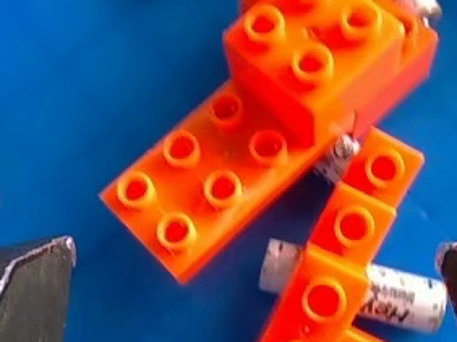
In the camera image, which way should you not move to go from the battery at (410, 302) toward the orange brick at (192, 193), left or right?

right

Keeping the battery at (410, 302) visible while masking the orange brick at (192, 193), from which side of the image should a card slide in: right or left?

left

